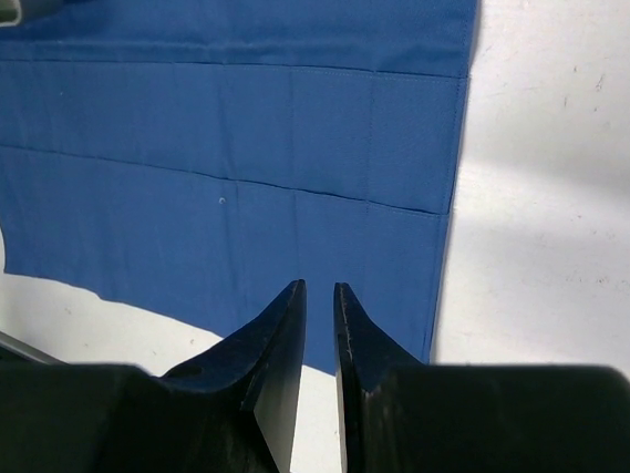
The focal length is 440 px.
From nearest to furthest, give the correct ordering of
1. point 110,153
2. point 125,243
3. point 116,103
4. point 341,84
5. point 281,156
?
point 341,84 → point 281,156 → point 116,103 → point 110,153 → point 125,243

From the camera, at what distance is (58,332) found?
471 millimetres

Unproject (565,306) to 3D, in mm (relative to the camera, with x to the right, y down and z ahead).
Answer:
(124, 35, 209)

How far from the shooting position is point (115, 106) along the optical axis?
294 millimetres

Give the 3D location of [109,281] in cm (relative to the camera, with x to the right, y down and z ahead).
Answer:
(-17.8, 3.9, 38.2)

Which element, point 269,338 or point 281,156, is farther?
point 281,156

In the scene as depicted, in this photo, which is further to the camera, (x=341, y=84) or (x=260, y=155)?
(x=260, y=155)

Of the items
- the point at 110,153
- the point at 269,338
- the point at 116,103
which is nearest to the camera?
the point at 269,338

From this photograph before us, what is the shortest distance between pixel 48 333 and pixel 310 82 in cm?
43.0

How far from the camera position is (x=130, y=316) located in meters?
0.39

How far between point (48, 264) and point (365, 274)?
325mm

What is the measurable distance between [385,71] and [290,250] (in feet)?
0.40

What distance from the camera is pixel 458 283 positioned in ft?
0.76

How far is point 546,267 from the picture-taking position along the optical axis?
206 mm

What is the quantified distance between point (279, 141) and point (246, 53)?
4.9cm

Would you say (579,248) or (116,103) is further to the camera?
(116,103)

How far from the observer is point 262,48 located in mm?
228

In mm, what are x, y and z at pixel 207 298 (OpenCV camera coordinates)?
(-80, 46, 329)

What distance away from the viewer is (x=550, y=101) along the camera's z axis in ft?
0.58

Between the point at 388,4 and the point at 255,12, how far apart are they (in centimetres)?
7.1

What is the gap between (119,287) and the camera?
379 mm

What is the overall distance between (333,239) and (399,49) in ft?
0.36

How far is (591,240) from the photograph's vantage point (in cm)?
19.1
